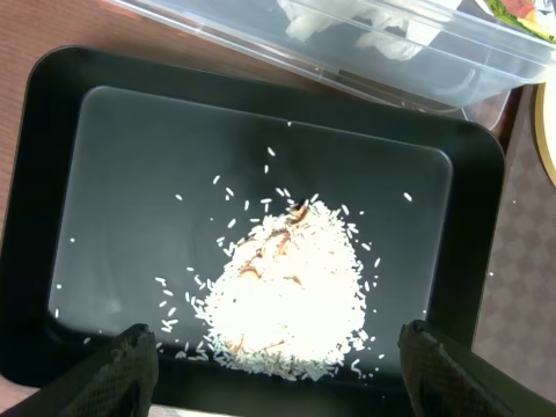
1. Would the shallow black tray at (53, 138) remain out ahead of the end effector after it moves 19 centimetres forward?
No
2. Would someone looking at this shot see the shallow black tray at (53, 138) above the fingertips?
Yes
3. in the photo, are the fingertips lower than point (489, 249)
Yes
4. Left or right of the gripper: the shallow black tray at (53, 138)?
Left
